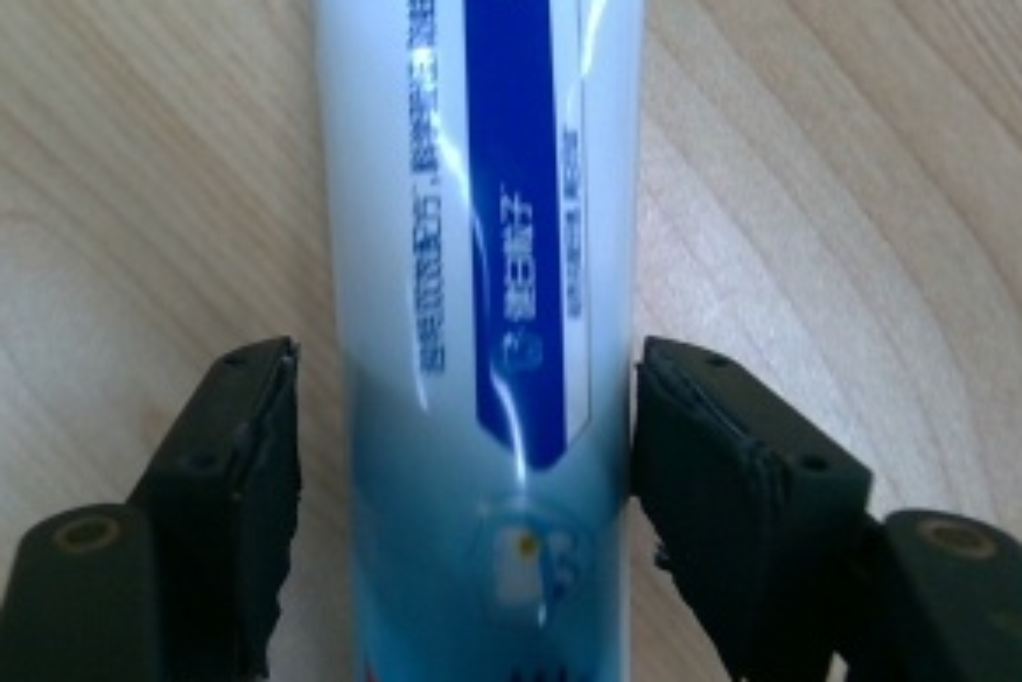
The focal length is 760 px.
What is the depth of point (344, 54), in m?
0.089
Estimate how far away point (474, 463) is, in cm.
7.9
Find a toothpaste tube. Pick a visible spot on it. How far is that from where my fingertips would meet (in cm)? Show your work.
Where the fingertips would meet: pixel (461, 397), depth ~ 11.2 cm
Toothpaste tube: pixel (474, 285), depth ~ 9.4 cm
Ahead = object depth - fingertip depth = 9.4 - 11.2 = -1.8 cm
Right of the fingertips ~ 0.0 cm
Down from the fingertips ~ -1.5 cm
Total distance = sqrt(ahead**2 + right**2 + down**2) = sqrt((-1.8)**2 + 0.0**2 + (-1.5)**2) = 2.3 cm
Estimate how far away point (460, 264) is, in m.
0.094
